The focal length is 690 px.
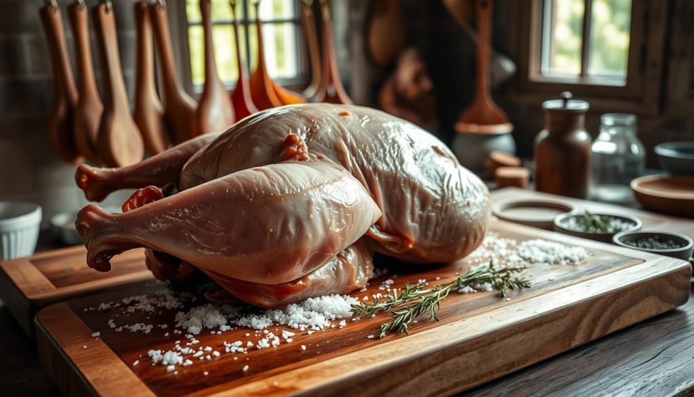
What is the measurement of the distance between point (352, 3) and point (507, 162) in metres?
0.81

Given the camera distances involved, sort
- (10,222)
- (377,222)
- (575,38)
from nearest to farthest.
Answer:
(377,222) < (10,222) < (575,38)

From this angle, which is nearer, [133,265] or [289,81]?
[133,265]

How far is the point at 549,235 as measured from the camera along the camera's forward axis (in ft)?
4.08

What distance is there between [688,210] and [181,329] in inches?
44.1

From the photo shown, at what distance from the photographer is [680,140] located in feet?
6.48

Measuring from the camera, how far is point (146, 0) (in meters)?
1.70

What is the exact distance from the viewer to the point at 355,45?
94.8 inches

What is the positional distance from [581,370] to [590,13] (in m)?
1.58

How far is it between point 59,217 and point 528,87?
1.56 m

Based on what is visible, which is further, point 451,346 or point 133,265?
point 133,265

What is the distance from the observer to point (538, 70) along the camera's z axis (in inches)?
93.0

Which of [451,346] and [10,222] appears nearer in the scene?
[451,346]

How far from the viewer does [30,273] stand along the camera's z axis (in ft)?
3.76

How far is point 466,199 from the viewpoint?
3.55 feet

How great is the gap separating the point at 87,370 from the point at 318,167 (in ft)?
1.25

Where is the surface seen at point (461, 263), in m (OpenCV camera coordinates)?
(0.19, 0.11, 1.13)

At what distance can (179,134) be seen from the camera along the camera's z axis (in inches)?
69.2

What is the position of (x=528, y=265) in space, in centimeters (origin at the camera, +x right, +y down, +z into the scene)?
(29, 11, 110)

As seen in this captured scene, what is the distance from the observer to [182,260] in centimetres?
99

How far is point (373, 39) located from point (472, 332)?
1.73m

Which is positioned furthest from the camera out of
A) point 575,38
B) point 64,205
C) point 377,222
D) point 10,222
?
point 575,38

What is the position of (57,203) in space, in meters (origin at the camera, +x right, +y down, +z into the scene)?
(-0.77, 0.01, 1.82)
